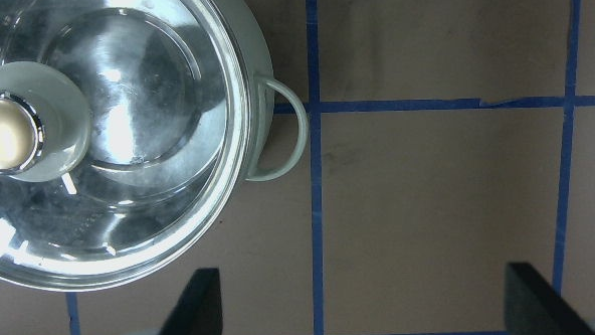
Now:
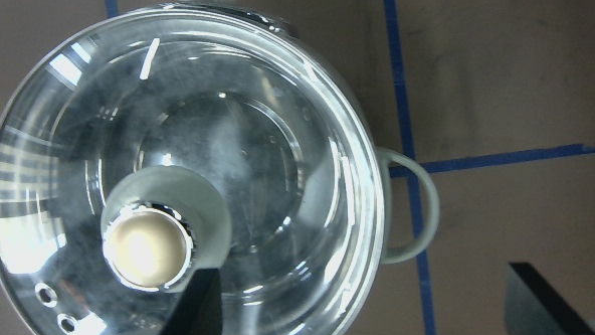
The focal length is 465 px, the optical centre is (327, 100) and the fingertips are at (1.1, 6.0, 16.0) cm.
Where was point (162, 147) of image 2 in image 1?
[65, 57]
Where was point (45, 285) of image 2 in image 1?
out of view
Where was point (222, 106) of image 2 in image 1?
[128, 24]
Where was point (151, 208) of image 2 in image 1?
[9, 98]
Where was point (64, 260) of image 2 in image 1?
out of view
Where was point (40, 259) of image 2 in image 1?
out of view
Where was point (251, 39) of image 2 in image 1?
out of view
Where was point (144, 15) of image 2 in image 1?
out of view
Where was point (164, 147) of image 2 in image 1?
[67, 57]
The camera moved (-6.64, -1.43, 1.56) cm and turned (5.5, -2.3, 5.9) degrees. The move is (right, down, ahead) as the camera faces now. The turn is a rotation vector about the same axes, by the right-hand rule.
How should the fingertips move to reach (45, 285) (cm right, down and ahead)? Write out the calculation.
In image 1: out of view, so can't triangulate
Depth: about 28.7 cm
Right of the camera = (x - centre x) * depth / focal length = (45 - 327) * 28.7 / 465 = -17.4 cm
Down from the camera = (y - centre y) * depth / focal length = (285 - 100) * 28.7 / 465 = 11.4 cm
From the fingertips = (right, down, depth) - fingertips = (-17.4, 11.4, 28.7) - (1.1, 6.0, 16.0) = (-18.5, 5.4, 12.7) cm
Is that point where the fingertips would close? no
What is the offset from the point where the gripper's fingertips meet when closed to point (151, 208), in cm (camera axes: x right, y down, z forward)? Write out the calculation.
In image 1: (9, 98)
Lens distortion: small
With the camera's turn undone = (9, 98) rotated by (-5.5, 2.3, -5.9) degrees = (37, 173)
Shift in x = 37 - 151 = -114 px
Pixels from centre = 37 - 327 = -290 px
Depth = (focal length * move right - pixels from centre * move ahead) / shift = (465 * (-6.64) - (-290) * 1.56) / (-114) = (-3087.6 - (-452.4)) / (-114) = -2635.2 / (-114) = 23.1 cm
Right of the camera = (x - centre x) * depth / focal length = (151 - 327) * 23.1 / 465 = -8.7 cm
Down from the camera = (y - centre y) * depth / focal length = (208 - 100) * 23.1 / 465 = 5.4 cm
From the fingertips = (right, down, depth) - fingertips = (-8.7, 5.4, 23.1) - (1.1, 6.0, 16.0) = (-9.8, -0.6, 7.1) cm
Is that point where the fingertips would close? no
